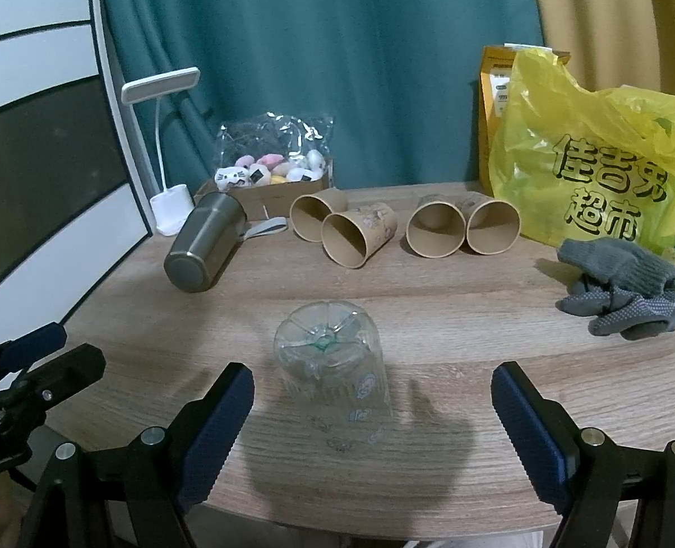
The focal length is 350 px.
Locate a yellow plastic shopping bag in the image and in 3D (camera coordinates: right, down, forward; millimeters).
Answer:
(601, 173), at (317, -124, 317)

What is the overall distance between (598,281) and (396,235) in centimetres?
28.0

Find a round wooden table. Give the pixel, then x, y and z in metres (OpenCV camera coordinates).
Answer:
[489, 442], at (0.104, 0.120, 0.205)

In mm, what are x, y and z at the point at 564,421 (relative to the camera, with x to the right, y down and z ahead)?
(57, 39, 69)

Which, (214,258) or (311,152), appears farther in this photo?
(311,152)

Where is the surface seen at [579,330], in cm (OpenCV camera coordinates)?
(22.3, 5.4, 26.1)

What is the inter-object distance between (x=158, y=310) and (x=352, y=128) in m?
0.47

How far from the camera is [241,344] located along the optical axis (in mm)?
346

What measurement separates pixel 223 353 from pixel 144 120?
24.16 inches

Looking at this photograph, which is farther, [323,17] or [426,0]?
[323,17]

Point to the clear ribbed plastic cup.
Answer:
(328,357)

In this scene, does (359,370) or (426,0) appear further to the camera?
(426,0)

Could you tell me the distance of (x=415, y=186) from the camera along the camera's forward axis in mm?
632

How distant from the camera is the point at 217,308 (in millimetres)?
408

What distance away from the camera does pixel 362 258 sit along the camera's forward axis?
17.31 inches

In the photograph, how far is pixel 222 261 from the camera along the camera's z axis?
0.47m

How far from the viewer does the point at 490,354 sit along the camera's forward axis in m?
0.27

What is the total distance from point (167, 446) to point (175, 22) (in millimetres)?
742

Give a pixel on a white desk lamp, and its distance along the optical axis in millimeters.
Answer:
(172,210), 653 millimeters

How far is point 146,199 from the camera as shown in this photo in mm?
650

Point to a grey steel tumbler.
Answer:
[203,247]

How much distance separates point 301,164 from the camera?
59.3cm
